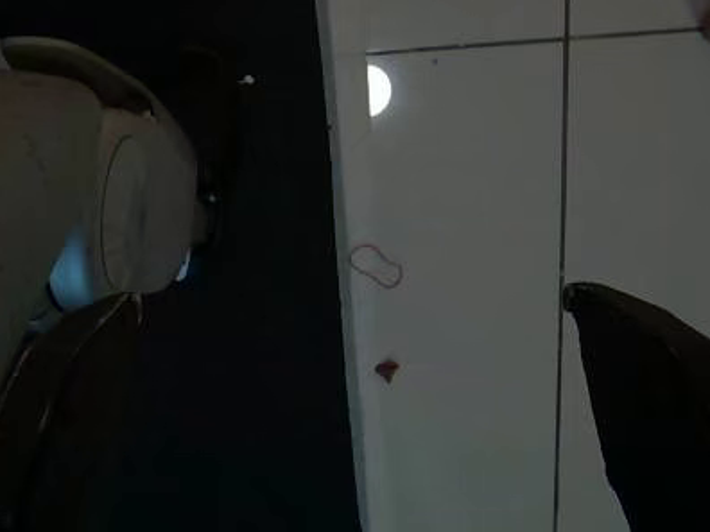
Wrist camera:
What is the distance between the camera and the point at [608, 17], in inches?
The camera is 24.7in from the point at [608, 17].
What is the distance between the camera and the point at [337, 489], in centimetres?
Close to 74.8cm.
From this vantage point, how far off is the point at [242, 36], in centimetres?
The camera is 59.5cm from the point at [242, 36].
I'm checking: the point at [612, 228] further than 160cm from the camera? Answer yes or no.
No.
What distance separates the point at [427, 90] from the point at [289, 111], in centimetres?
About 12.2cm.
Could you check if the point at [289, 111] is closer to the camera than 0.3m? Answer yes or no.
No.
